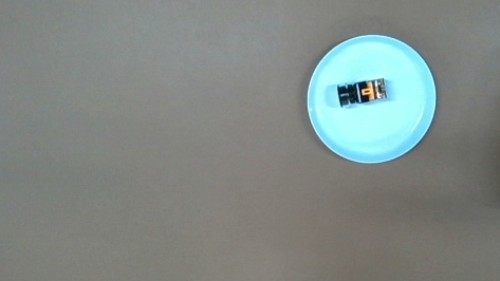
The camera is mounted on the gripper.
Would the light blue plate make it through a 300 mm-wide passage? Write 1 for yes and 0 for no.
1
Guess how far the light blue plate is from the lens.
617 mm
